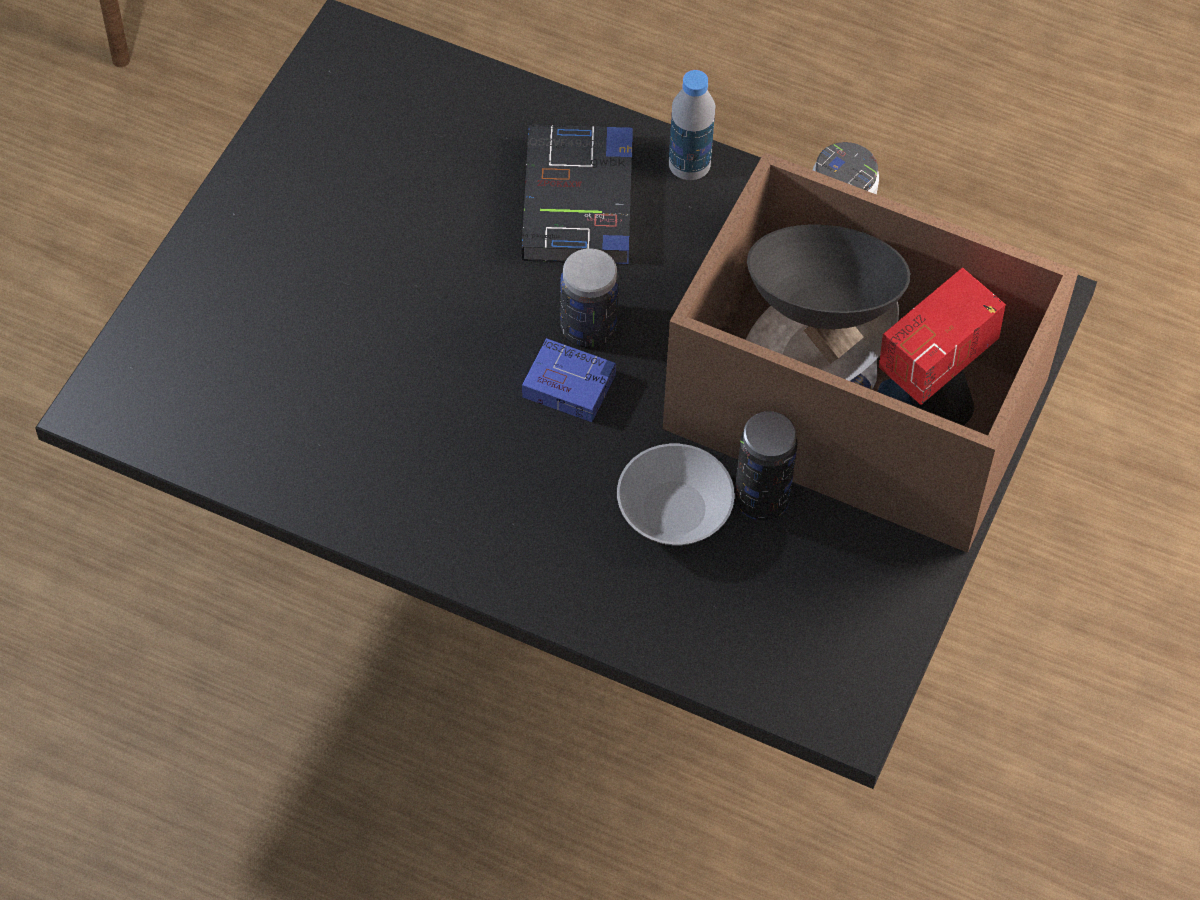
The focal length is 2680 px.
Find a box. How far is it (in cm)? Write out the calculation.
Location: (569, 380)
Opposite edges: (532, 366), (606, 393)
Apparent size = √((606 - 532)² + (393 - 366)²) = 79 px
Physical size ≈ 9.3 cm
Depth = focal length · physical size / apparent size = 2680 · 9.3 / 79 = 315.5 cm
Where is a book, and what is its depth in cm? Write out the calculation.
Location: (577, 192)
Opposite edges: (525, 192), (630, 196)
Apparent size = √((630 - 525)² + (196 - 192)²) = 105 px
Physical size ≈ 12.8 cm
Depth = focal length · physical size / apparent size = 2680 · 12.8 / 105 = 326.7 cm
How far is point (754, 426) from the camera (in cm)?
294.3
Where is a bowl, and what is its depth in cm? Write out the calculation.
Location: (675, 494)
Opposite edges: (617, 494), (733, 494)
Apparent size = 733 - 617 = 116 px
Physical size ≈ 13.2 cm
Depth = focal length · physical size / apparent size = 2680 · 13.2 / 116 = 305.0 cm
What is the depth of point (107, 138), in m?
4.182
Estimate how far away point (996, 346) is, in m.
3.122
